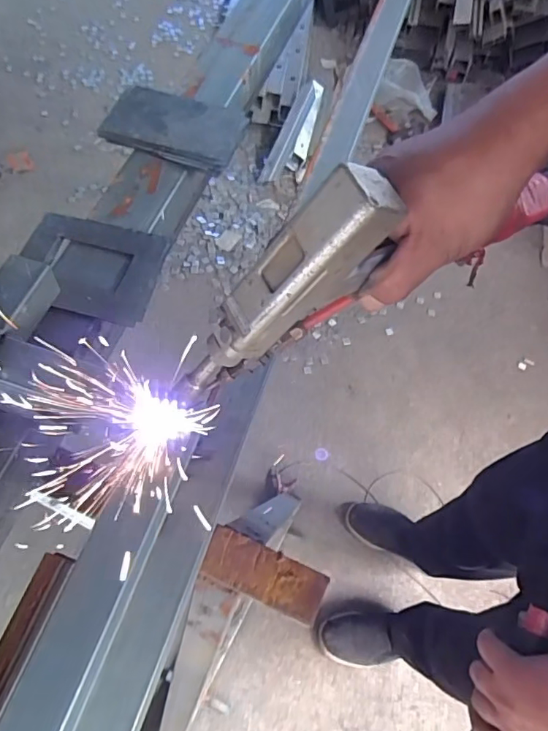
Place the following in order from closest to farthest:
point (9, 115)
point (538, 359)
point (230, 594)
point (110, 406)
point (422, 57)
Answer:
point (110, 406) < point (230, 594) < point (538, 359) < point (9, 115) < point (422, 57)

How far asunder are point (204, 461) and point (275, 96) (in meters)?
1.774

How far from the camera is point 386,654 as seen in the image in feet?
3.552

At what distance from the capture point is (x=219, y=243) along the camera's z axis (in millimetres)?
1601

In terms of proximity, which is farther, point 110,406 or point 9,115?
point 9,115

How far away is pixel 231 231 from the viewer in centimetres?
161.9

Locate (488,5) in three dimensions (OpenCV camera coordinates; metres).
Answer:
(0.782, -1.312, 1.848)

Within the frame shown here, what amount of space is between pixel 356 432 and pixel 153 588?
3.255 feet

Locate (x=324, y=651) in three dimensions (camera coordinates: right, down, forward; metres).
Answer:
(0.108, 0.619, 1.097)

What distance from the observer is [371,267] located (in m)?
0.301

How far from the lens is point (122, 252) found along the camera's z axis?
579 mm

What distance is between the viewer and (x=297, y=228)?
0.270 metres

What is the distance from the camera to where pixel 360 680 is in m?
1.090

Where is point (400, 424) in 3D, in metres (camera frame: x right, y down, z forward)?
(0.340, 0.159, 1.369)

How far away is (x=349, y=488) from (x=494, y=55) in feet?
5.899

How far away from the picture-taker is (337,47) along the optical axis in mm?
2075

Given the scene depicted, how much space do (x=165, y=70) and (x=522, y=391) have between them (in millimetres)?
1742

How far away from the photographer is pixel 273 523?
69.2cm

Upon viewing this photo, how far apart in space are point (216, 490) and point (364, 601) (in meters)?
0.901

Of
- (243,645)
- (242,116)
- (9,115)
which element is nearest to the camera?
(242,116)

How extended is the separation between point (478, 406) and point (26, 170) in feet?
5.173

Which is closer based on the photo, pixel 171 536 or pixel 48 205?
pixel 171 536

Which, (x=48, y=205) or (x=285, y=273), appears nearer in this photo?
(x=285, y=273)
